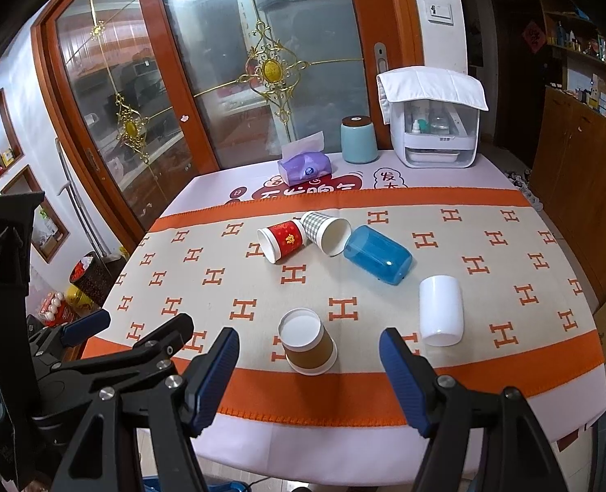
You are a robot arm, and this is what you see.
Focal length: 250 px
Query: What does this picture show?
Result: A robot's gripper reaches over a table covered with an orange-bordered cloth, where several cups lie or stand in front of a wood-framed glass door.
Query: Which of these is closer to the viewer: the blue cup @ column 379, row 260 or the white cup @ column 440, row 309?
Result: white cup
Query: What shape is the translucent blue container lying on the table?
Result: It is roughly cylindrical.
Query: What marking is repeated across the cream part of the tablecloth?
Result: An orange-red shape like a letter H is repeated across it.
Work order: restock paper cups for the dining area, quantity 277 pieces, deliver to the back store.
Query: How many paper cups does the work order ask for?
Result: 277 pieces
